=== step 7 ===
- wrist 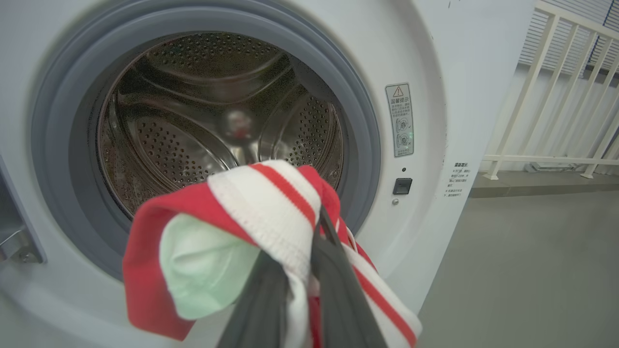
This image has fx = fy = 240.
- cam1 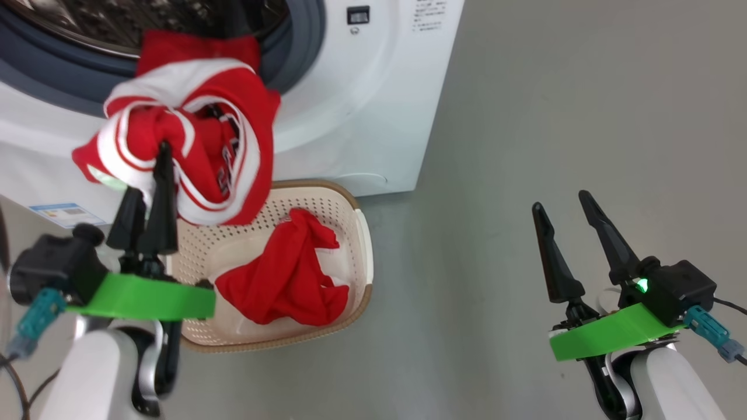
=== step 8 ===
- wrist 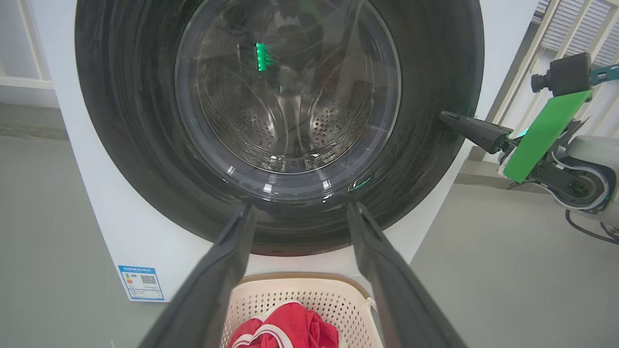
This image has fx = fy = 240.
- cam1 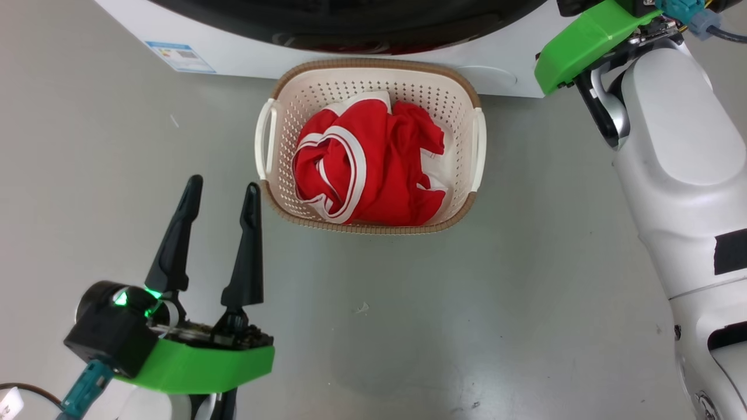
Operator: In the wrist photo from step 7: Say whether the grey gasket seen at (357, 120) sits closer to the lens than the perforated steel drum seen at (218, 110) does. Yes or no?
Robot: Yes.
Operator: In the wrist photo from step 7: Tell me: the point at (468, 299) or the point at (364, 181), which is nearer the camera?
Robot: The point at (364, 181).
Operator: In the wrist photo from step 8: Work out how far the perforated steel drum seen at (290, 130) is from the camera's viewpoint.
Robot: 38.2 cm.
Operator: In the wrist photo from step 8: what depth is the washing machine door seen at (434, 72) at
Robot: 29.2 cm.
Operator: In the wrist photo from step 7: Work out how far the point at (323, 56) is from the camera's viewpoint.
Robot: 21.1 cm.
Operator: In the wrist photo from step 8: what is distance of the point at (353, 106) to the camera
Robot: 36.0 cm.
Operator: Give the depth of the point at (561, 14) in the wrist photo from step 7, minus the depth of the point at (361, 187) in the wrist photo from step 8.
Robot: 75.8 cm.
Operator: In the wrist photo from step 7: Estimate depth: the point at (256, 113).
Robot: 55.2 cm.
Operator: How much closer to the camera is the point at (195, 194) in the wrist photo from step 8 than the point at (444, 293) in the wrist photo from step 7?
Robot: 39.8 cm.
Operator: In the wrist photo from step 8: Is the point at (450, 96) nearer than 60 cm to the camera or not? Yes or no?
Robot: Yes.
